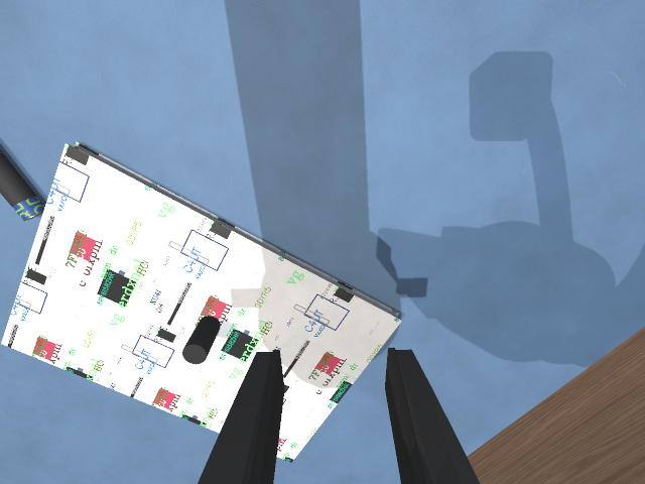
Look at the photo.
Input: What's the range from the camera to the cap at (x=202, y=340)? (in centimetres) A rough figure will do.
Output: 22 cm
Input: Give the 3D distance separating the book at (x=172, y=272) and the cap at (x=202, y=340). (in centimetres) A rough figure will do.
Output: 5 cm
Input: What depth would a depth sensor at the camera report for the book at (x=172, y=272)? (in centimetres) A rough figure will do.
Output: 23 cm
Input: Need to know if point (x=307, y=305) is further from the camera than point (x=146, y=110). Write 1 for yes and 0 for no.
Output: 1
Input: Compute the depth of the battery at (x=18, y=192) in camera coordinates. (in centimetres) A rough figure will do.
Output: 21 cm
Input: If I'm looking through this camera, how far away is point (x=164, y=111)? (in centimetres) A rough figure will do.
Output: 21 cm
